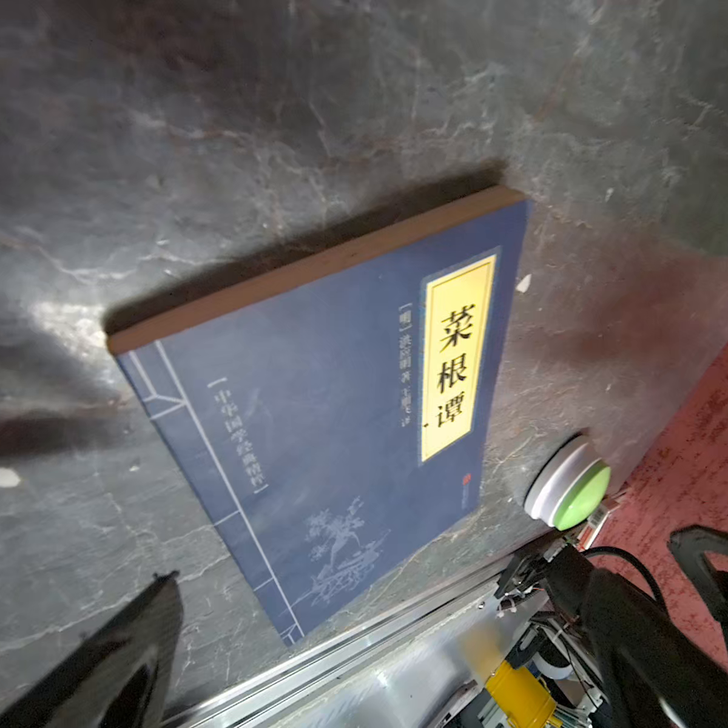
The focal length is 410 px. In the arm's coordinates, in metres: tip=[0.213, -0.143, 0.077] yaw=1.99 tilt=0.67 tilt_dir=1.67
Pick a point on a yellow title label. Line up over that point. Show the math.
Yellow title label: pixel (458, 292)
Where the gripper would land: (278, 437)
Gap right in the picture ≈ 0.073 m
Gap up in the picture ≈ 0.027 m
Picture right, in the arm's axes = (cos(yaw), sin(yaw)) = (cos(1.99), sin(1.99)) = (-0.407, 0.913)
Picture up, in the arm's axes = (-sin(yaw), cos(yaw)) = (-0.913, -0.407)
Move = gap right * picture right + gap up * picture up = 0.073 * (-0.407, 0.913) + 0.027 * (-0.913, -0.407) = (-0.054, 0.056) m
New position = tip + move = (0.213, -0.143) + (-0.054, 0.056) = (0.159, -0.087) m
Distance to move = sqrt((-0.054)^2 + 0.056^2) = 0.078 m
Already lined up (within 0.02 m)? 0.078 >= 0.02, so no
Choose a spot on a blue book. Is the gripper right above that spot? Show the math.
Blue book: pixel (313, 383)
Where the gripper would land: (278, 437)
Gap right in the picture ≈ 0.015 m
Gap up in the picture ≈ 0.014 m
Picture right, in the arm's axes = (cos(yaw), sin(yaw)) = (cos(1.99), sin(1.99)) = (-0.407, 0.913)
Picture up, in the arm's axes = (-sin(yaw), cos(yaw)) = (-0.913, -0.407)
Move = gap right * picture right + gap up * picture up = 0.015 * (-0.407, 0.913) + 0.014 * (-0.913, -0.407) = (-0.019, 0.008) m
New position = tip + move = (0.213, -0.143) + (-0.019, 0.008) = (0.194, -0.135) m
Distance to move = sqrt((-0.019)^2 + 0.008^2) = 0.021 m
Lined up (within 0.02 m)? 0.021 >= 0.02, so no
